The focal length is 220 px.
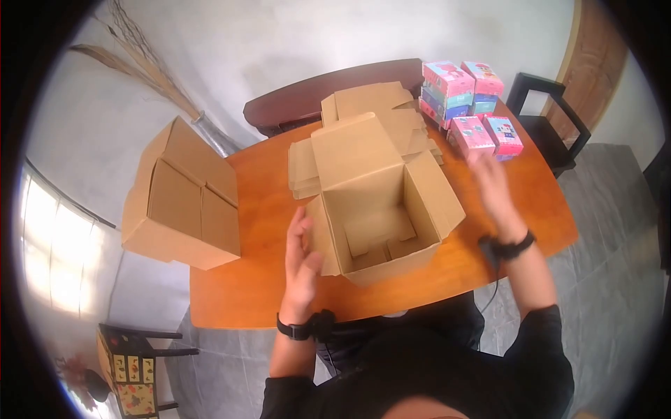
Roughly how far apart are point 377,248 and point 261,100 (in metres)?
0.768

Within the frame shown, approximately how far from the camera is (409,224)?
456 millimetres

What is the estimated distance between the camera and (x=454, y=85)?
36.2cm

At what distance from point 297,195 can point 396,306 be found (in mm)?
361

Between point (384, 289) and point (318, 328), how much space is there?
0.158 m

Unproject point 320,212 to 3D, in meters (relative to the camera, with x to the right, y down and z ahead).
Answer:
(-0.046, -0.013, 0.352)

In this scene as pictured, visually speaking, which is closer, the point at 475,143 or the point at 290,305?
the point at 290,305

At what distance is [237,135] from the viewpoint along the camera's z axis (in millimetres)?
981

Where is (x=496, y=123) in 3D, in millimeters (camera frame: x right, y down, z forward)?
(393, -259, 429)

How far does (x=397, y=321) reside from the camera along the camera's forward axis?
54.4 centimetres

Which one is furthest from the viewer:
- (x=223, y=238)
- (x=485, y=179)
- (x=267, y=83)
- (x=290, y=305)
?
(x=267, y=83)

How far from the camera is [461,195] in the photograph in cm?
45.9

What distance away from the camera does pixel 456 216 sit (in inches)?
10.93

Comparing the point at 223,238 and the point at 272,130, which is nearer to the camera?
the point at 223,238

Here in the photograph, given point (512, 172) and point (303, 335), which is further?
point (512, 172)

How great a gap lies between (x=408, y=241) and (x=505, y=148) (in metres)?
0.349

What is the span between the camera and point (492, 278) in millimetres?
367

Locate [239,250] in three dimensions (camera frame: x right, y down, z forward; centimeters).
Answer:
(-29.9, 8.3, 52.6)

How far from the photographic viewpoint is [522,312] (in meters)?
0.278

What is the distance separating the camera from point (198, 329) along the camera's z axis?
49.41 inches

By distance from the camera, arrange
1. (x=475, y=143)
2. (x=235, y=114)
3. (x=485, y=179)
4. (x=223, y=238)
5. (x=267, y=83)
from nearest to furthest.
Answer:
(x=485, y=179)
(x=475, y=143)
(x=223, y=238)
(x=267, y=83)
(x=235, y=114)

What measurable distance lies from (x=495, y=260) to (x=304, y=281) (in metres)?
0.347

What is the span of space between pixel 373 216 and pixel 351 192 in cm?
12.6
